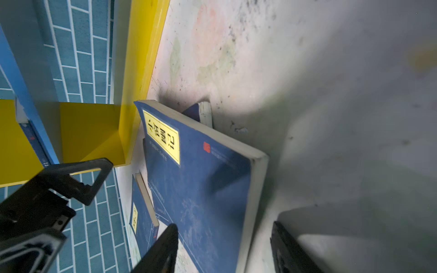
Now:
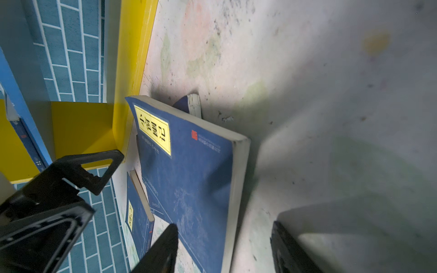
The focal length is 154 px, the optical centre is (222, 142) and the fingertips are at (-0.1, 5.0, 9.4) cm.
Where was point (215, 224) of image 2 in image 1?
[227, 242]
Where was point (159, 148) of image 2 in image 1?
[168, 155]
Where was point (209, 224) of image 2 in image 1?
[220, 240]
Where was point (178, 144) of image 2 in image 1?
[188, 154]
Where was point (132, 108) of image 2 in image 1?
[141, 113]
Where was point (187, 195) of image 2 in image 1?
[196, 208]
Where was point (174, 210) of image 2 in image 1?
[181, 220]
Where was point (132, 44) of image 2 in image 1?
[141, 47]
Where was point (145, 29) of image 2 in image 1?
[155, 32]
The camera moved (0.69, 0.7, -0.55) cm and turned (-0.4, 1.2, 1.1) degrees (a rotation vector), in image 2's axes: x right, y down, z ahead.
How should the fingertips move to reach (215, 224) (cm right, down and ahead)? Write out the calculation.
Same point in image 1: (227, 242)
Lens distortion: small
Without the rotation = (227, 242) rotated by (0.4, -1.2, -1.1) degrees = (226, 240)
Disparity in y = 240 - 224 = 16 px
Pixels from centre = 240 - 142 = 98 px
Depth = (focal length * move down - pixels from centre * move ahead) / disparity = (154 * 0.7 - 98 * (-0.55)) / 16 = (107.8 - (-53.9)) / 16 = 161.7 / 16 = 10.1 cm
Right of the camera ≈ -0.4 cm
Down from the camera ≈ 5.0 cm
From the fingertips = (right, down, depth) - fingertips = (-0.4, 5.0, 10.1) - (-0.1, 5.0, 9.4) = (-0.3, 0.0, 0.7) cm
Between the fingers? maybe
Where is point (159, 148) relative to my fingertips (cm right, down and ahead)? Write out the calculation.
Same point in image 1: (168, 155)
Lens distortion: small
Without the rotation = (168, 155) rotated by (0.4, -1.2, -1.1) degrees = (165, 155)
Disparity in y = 155 - 148 = 7 px, too small to triangulate
Depth by eye ≈ 15.6 cm
Right of the camera = (x - centre x) * depth / focal length = (159 - 222) * 15.6 / 154 = -6.4 cm
Down from the camera = (y - centre y) * depth / focal length = (148 - 142) * 15.6 / 154 = 0.6 cm
From the fingertips = (right, down, depth) - fingertips = (-6.4, 0.6, 15.6) - (-0.1, 5.0, 9.4) = (-6.3, -4.4, 6.2) cm
Between the fingers? no
